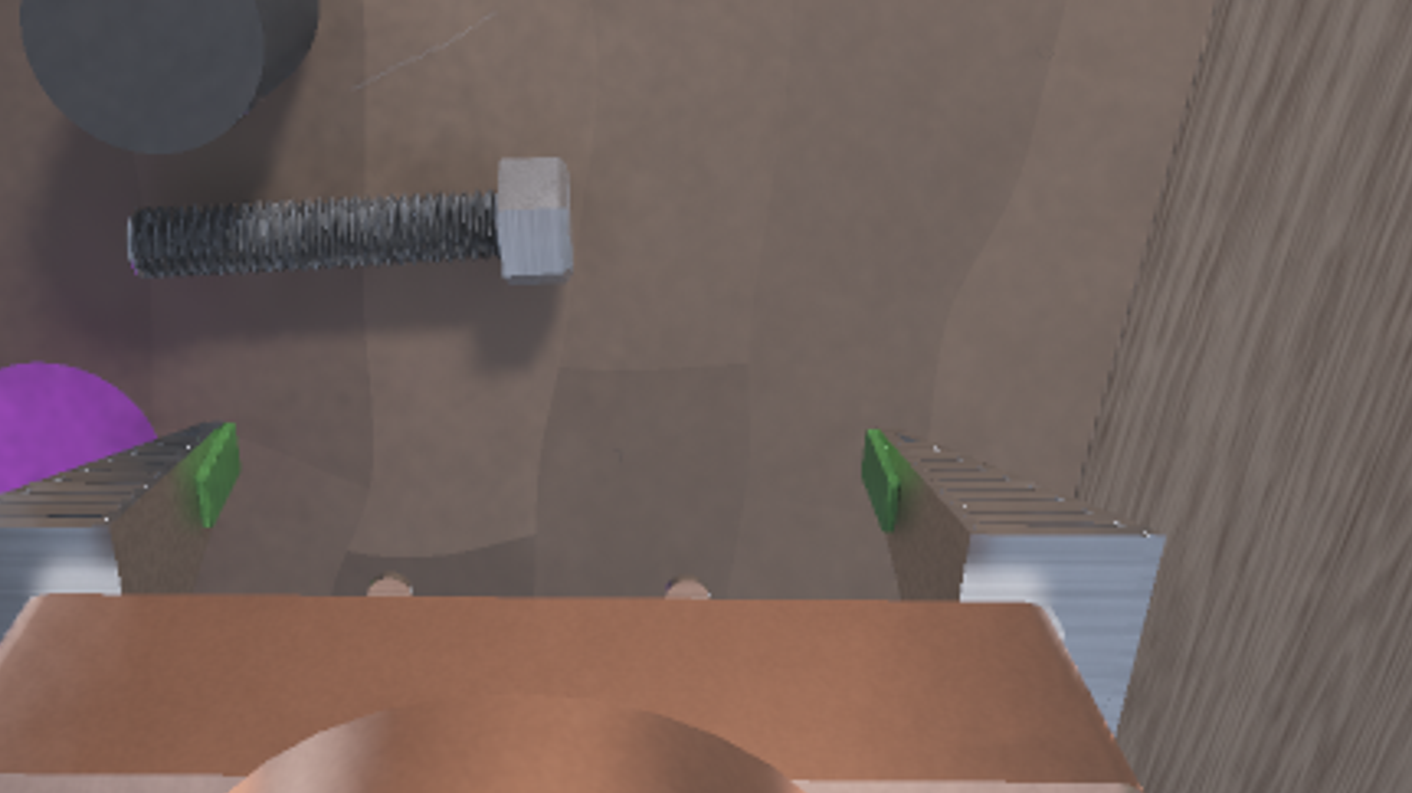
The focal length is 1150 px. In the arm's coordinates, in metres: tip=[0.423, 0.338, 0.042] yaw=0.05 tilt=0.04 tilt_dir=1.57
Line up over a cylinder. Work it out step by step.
Cylinder: pixel (168, 18)
Spot straight below the gripper: (559, 278)
Offset right in the image ≈ -0.067 m
Offset up in the image ≈ 0.059 m
Image right, in the arm's axes = (cos(yaw), sin(yaw)) = (cos(0.05), sin(0.05)) = (0.999, 0.050)
Image up, in the arm's axes = (-sin(yaw), cos(yaw)) = (-0.050, 0.999)
Move = offset right × image right + offset up × image up = -0.067 × (0.999, 0.050) + 0.059 × (-0.050, 0.999) = (-0.070, 0.056) m
Target = tip + move = (0.423, 0.338) + (-0.070, 0.056) = (0.353, 0.394) m
Length of the move = √((-0.070)² + 0.056²) = 0.090 m
Already lined up (within 0.02 m)? 0.090 ≥ 0.02, so no
